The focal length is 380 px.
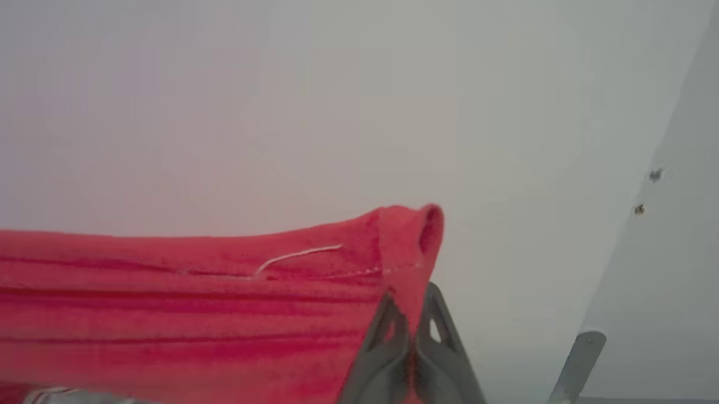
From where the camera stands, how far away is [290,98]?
25.3 cm

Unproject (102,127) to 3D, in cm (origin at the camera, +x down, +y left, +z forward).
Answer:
(-4.7, 16.3, 26.3)

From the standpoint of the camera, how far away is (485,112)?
25.5cm

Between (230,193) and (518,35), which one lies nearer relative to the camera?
(518,35)

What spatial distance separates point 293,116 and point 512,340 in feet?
1.014

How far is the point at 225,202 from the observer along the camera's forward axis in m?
0.292

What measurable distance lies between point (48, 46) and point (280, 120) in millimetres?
134

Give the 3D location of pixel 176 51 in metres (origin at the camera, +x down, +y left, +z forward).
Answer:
(-0.088, 0.106, 0.241)

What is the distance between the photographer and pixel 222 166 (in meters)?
0.277

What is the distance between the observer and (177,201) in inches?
11.46

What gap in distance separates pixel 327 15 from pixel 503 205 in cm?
18.2

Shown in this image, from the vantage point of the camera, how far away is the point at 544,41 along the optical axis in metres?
0.233

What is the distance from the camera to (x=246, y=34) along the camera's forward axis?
0.235 metres

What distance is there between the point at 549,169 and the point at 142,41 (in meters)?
0.278

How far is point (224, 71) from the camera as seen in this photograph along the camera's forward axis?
24.6 cm
